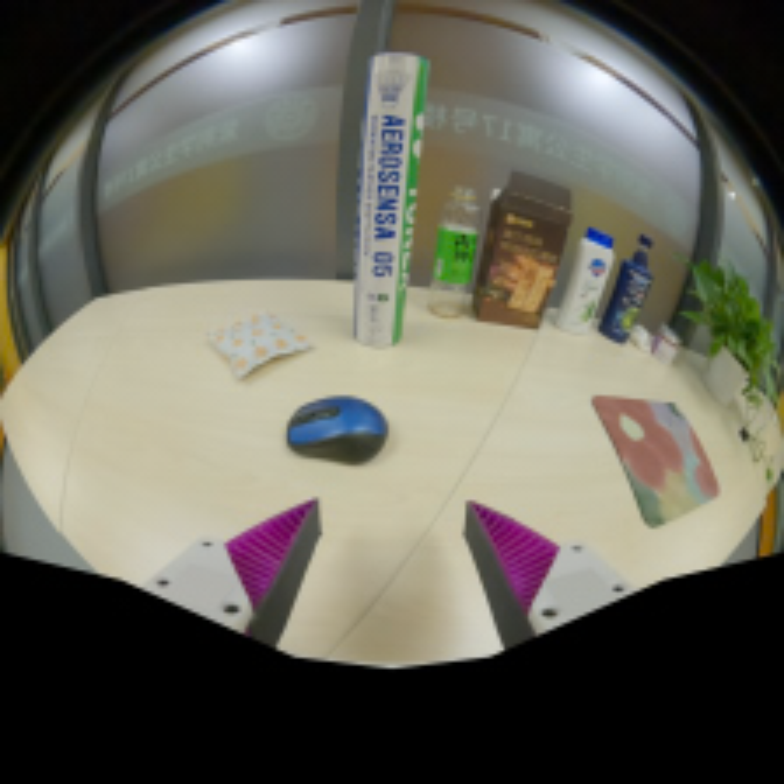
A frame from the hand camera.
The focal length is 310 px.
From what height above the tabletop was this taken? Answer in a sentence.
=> The camera is at 22.7 cm.
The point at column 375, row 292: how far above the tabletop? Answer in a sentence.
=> It's 7.9 cm up.
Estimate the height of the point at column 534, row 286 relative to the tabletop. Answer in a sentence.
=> It's 8.0 cm up.
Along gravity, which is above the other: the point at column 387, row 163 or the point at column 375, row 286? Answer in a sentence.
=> The point at column 387, row 163 is higher.
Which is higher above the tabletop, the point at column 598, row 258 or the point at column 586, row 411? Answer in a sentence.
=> The point at column 598, row 258 is higher.
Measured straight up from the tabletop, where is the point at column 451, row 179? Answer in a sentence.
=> Its height is 22.0 cm.
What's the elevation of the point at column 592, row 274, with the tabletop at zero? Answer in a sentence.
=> It's 12.6 cm up.
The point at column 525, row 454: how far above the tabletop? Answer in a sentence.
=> Its height is 0.0 cm.
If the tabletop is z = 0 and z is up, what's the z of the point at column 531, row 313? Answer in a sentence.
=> It's 3.0 cm up.
